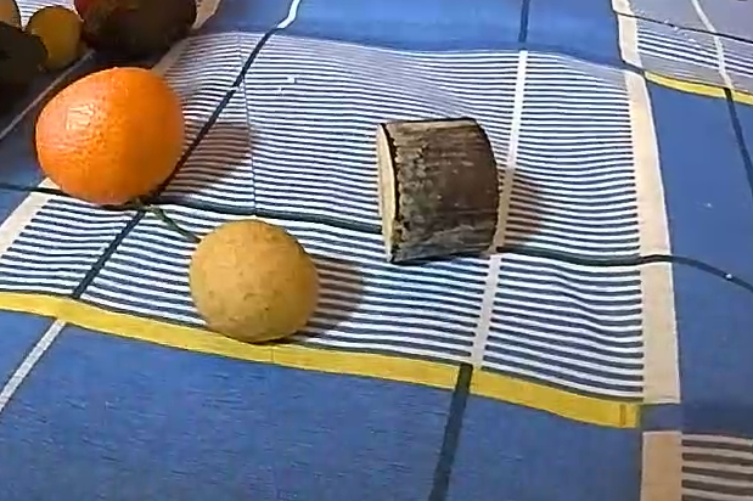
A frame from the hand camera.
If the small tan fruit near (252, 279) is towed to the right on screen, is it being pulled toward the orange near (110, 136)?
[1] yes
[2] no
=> [2]
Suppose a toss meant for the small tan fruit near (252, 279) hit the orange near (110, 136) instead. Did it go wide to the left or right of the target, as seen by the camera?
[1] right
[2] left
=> [2]
